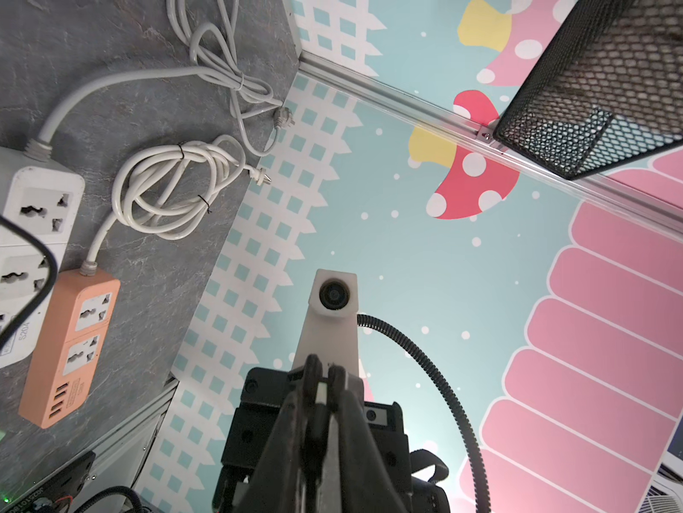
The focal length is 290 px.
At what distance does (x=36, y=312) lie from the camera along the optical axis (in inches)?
8.55

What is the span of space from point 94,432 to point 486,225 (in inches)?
30.30

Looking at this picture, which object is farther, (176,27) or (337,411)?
(176,27)

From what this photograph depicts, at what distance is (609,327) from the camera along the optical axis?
0.605m

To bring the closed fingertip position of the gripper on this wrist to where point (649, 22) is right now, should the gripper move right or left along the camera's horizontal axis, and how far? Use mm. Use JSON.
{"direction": "right", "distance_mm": 162}

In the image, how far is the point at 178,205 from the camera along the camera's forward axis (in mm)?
345

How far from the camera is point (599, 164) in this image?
0.252 m

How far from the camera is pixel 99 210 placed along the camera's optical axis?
0.871 ft

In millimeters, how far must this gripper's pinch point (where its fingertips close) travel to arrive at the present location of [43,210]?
250

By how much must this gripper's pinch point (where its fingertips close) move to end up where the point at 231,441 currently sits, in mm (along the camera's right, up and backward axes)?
(-52, -46, -57)

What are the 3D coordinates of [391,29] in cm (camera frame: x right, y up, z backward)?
(7.8, 34.2, -46.0)

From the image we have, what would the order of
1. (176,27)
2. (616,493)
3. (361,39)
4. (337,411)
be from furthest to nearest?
(616,493), (361,39), (176,27), (337,411)

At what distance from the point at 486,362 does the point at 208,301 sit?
1.991ft

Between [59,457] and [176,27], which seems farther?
[59,457]

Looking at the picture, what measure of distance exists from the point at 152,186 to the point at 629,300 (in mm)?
841

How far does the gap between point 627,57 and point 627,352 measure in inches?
25.27

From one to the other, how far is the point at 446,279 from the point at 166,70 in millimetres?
566

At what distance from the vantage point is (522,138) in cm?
27.6

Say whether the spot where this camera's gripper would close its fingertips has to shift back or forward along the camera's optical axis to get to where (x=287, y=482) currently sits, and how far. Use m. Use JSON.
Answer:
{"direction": "back", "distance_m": 0.034}

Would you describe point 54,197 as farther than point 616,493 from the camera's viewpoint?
No

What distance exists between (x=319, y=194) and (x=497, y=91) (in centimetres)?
36.0

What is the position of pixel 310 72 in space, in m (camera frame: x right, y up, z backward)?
(-0.071, 0.377, -0.614)

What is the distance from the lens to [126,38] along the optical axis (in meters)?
0.224

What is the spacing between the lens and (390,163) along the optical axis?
62.6cm

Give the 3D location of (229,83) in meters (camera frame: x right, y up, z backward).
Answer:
(-0.139, 0.199, -0.336)

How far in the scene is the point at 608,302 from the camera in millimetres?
606

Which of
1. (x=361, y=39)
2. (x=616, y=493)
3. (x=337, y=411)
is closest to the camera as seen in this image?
(x=337, y=411)
